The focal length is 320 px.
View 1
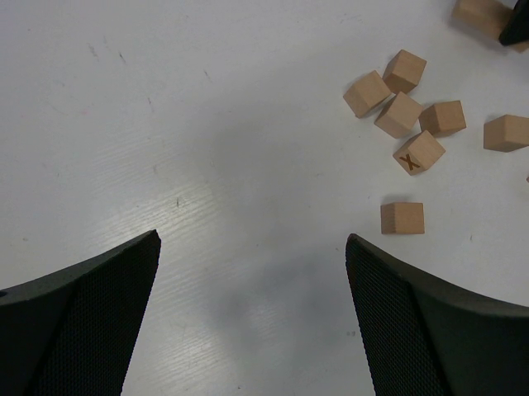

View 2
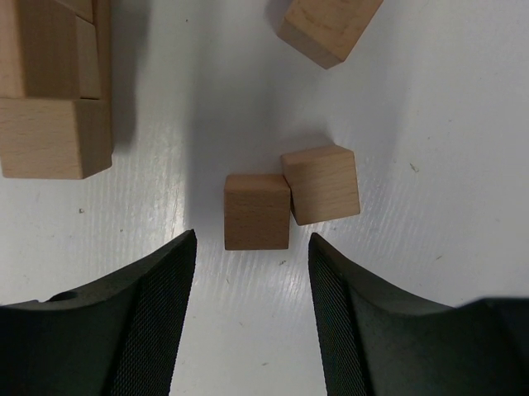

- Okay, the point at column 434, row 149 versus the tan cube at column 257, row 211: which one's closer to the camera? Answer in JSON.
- {"estimate": "tan cube at column 257, row 211"}
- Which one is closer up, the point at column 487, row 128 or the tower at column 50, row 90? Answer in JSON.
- {"estimate": "tower at column 50, row 90"}
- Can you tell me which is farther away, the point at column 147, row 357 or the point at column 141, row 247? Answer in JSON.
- {"estimate": "point at column 141, row 247"}
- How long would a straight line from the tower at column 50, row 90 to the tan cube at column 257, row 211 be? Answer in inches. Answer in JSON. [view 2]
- {"estimate_in": 3.4}
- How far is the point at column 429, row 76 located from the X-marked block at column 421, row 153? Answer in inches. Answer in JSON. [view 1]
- {"estimate_in": 4.3}
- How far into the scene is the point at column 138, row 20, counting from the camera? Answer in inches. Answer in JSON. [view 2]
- {"estimate_in": 5.8}
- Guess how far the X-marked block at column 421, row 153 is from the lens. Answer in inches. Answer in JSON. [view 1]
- {"estimate_in": 12.4}
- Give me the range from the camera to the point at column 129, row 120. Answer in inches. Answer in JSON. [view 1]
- {"estimate_in": 12.5}
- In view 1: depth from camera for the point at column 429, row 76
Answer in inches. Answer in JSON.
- {"estimate_in": 14.1}
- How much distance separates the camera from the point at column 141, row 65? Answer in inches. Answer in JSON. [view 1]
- {"estimate_in": 12.8}
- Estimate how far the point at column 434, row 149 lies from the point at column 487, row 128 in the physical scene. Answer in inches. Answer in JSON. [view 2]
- {"estimate_in": 1.2}
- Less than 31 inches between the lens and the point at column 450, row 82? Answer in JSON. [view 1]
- {"estimate": true}
